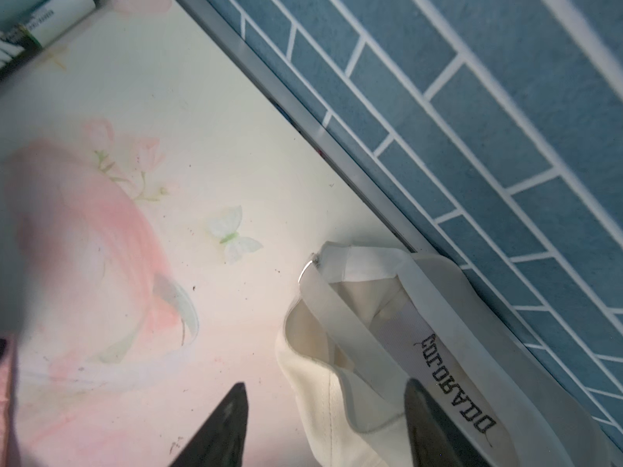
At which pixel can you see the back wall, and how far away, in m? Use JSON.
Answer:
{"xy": [508, 161], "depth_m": 0.184}

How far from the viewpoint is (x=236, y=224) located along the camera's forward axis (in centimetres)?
23.5

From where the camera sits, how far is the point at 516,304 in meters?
0.270

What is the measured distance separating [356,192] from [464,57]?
142 mm

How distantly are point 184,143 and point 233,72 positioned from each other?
0.089 meters

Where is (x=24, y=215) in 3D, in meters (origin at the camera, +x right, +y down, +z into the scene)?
(-0.204, -0.012, 0.193)

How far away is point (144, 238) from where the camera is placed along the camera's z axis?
211mm

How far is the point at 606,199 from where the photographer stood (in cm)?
15.9

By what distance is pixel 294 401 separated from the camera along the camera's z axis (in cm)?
21.2

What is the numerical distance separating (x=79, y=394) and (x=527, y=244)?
0.353 metres

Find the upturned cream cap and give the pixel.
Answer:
(314, 388)

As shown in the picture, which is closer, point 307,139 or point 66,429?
point 66,429

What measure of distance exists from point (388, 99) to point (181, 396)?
0.270 metres

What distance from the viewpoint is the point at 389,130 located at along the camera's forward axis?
0.239 meters

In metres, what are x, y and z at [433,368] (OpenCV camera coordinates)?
(0.117, 0.121, 0.244)

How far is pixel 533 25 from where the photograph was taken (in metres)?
0.134

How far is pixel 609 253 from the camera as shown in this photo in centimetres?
17.6

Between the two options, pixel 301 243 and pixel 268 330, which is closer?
pixel 268 330
